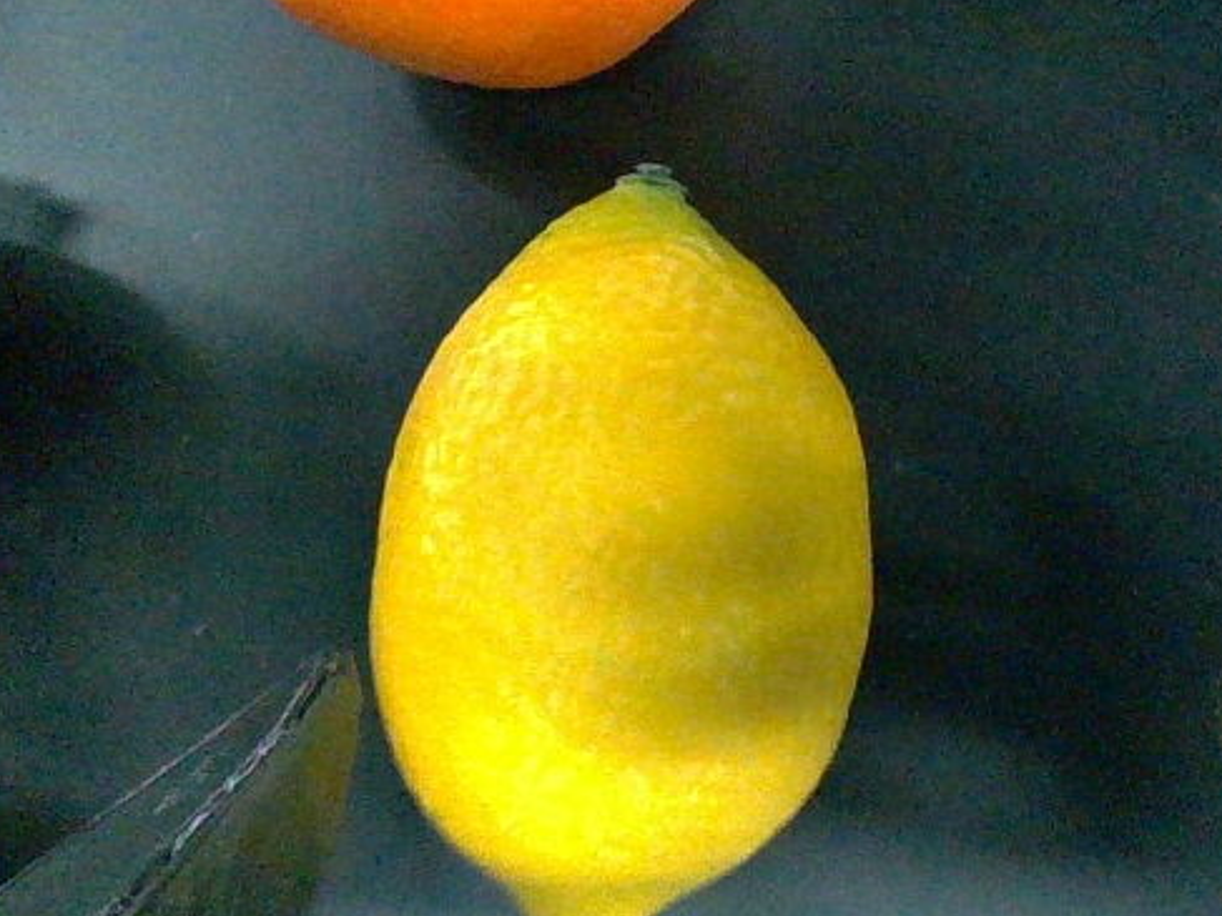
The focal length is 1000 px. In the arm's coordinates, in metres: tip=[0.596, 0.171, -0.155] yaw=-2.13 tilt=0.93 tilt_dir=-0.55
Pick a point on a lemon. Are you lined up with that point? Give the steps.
Lemon: pixel (626, 558)
Where the gripper would land, going straight down: (772, 700)
Gap right in the image ≈ -0.016 m
Gap up in the image ≈ 0.014 m
Image right, in the arm's axes = (cos(yaw), sin(yaw)) = (cos(-2.13), sin(-2.13)) = (-0.531, -0.848)
Image up, in the arm's axes = (-sin(yaw), cos(yaw)) = (0.848, -0.531)
Move = gap right × image right + gap up × image up = -0.016 × (-0.531, -0.848) + 0.014 × (0.848, -0.531) = (0.020, 0.006) m
Target = tip + move = (0.596, 0.171) + (0.020, 0.006) = (0.616, 0.177) m
Distance to move = √(0.020² + 0.006²) = 0.021 m
Lined up (within 0.02 m)? 0.021 ≥ 0.02, so no
